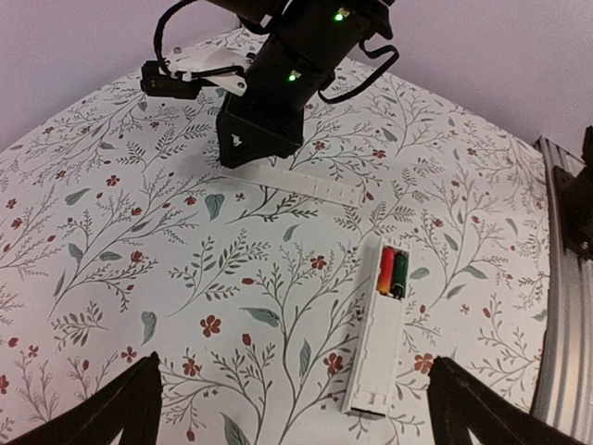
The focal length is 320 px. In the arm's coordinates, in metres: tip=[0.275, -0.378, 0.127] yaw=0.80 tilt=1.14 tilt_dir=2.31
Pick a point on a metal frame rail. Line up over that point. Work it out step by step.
Metal frame rail: at (565, 278)
Spot straight below the gripper: (274, 410)
Error right in the picture: about 0.343 m
Error up in the picture: about 0.102 m
Picture right, in the arm's axes = (cos(yaw), sin(yaw)) = (cos(0.80), sin(0.80)) = (0.697, 0.717)
Picture up, in the arm's axes = (-sin(yaw), cos(yaw)) = (-0.717, 0.697)
Move = error right * picture right + error up * picture up = 0.343 * (0.697, 0.717) + 0.102 * (-0.717, 0.697) = (0.166, 0.317) m
New position = tip + move = (0.275, -0.378) + (0.166, 0.317) = (0.441, -0.061) m
Length of the move = sqrt(0.166^2 + 0.317^2) = 0.358 m
Lined up before the move (within 0.02 m)? 0.358 >= 0.02, so no
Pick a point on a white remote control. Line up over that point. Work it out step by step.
White remote control: at (377, 357)
Spot straight below the gripper: (274, 410)
Error right in the picture: about 0.068 m
Error up in the picture: about 0.033 m
Picture right, in the arm's axes = (cos(yaw), sin(yaw)) = (cos(0.80), sin(0.80)) = (0.697, 0.717)
Picture up, in the arm's axes = (-sin(yaw), cos(yaw)) = (-0.717, 0.697)
Move = error right * picture right + error up * picture up = 0.068 * (0.697, 0.717) + 0.033 * (-0.717, 0.697) = (0.024, 0.072) m
New position = tip + move = (0.275, -0.378) + (0.024, 0.072) = (0.299, -0.306) m
Length of the move = sqrt(0.024^2 + 0.072^2) = 0.076 m
Lined up before the move (within 0.02 m)? 0.076 >= 0.02, so no
